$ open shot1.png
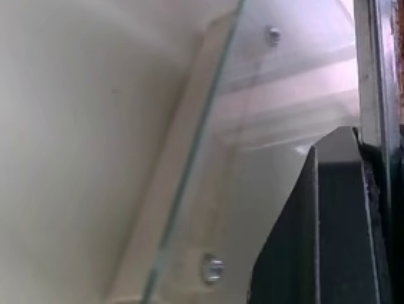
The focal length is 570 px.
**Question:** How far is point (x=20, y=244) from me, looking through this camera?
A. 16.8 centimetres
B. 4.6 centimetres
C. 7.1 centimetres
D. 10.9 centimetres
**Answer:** A

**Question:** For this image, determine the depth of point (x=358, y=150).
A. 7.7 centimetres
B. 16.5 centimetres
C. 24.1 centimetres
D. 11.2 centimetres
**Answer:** A

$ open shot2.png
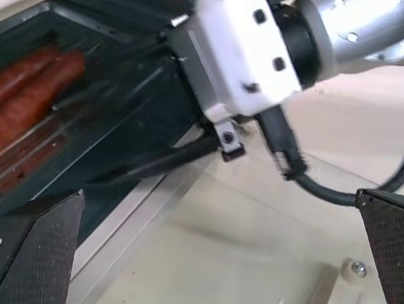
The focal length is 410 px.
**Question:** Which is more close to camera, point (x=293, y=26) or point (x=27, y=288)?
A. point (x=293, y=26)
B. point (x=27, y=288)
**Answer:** B

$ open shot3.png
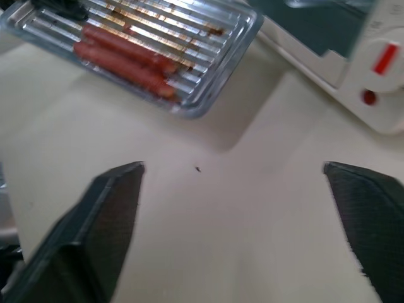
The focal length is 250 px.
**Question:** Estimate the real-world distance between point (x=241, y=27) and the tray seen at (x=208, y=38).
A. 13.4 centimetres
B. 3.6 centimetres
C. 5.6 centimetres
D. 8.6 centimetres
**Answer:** B

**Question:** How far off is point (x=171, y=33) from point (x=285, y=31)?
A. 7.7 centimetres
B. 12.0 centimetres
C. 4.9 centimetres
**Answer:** B

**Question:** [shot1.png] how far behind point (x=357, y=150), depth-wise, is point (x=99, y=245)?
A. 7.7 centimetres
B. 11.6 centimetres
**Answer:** B

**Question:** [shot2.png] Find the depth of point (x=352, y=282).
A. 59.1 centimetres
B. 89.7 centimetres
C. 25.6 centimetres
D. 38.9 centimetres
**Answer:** C

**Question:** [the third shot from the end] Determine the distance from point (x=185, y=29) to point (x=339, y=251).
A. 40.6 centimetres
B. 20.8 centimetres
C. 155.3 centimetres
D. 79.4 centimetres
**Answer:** B

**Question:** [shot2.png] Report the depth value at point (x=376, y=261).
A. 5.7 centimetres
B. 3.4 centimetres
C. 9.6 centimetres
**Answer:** C

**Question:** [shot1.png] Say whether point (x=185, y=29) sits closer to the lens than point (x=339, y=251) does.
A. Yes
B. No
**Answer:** B

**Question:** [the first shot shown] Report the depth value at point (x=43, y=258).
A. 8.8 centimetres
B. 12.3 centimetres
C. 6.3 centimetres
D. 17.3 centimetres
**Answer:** D

